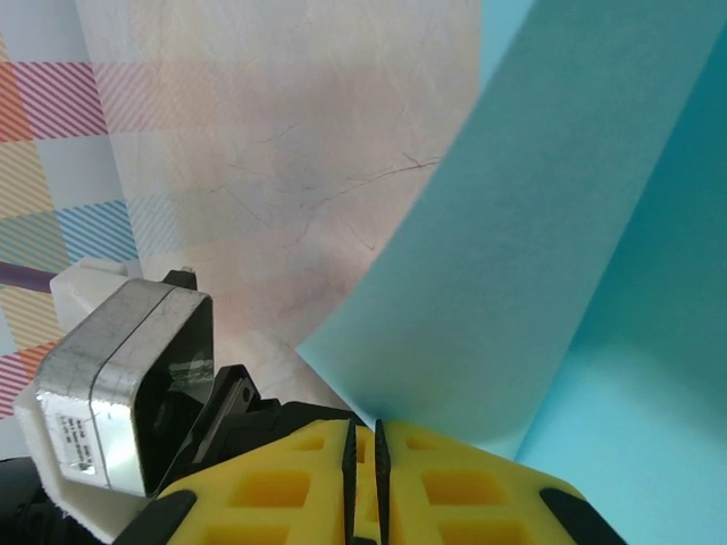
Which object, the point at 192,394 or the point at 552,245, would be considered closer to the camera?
the point at 552,245

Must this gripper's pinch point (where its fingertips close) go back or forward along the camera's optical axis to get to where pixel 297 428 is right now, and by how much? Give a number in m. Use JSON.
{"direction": "forward", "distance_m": 0.062}

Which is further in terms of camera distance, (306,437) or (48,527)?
(48,527)

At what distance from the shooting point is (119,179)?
555mm

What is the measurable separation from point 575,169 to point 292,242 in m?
0.153

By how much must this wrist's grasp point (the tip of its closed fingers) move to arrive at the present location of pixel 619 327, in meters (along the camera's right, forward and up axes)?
(0.055, 0.003, 0.024)

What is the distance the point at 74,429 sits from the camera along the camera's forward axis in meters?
0.098

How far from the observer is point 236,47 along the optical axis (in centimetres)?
20.5

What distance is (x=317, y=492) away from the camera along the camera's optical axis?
0.205 ft

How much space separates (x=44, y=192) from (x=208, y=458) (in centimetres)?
55.7

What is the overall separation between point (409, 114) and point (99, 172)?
58.1 centimetres

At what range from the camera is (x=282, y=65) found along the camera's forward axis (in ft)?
0.584

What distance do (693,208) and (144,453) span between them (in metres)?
0.125

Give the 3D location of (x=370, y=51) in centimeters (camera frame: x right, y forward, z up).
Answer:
(0.4, 13.5, 6.8)

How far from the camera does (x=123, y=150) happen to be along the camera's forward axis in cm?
49.2

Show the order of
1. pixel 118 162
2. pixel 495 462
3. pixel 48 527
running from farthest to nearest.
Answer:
pixel 118 162, pixel 48 527, pixel 495 462

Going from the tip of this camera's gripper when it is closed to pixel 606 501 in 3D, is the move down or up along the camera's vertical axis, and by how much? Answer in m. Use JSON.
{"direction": "down", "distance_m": 0.021}

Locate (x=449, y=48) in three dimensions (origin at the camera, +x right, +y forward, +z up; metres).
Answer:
(0.023, 0.112, 0.057)

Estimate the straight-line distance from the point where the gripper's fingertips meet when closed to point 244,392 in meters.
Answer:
0.110

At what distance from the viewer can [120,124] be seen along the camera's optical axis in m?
0.466

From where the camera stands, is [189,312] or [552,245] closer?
[552,245]

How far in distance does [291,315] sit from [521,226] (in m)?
0.172

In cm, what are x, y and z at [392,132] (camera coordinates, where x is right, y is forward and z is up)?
(1.1, 13.7, 4.4)

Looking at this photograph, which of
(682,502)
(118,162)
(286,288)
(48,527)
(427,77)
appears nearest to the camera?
(682,502)

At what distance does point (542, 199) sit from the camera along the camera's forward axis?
0.251 feet

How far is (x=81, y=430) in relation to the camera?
3.84 inches

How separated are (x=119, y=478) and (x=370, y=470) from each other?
72 mm
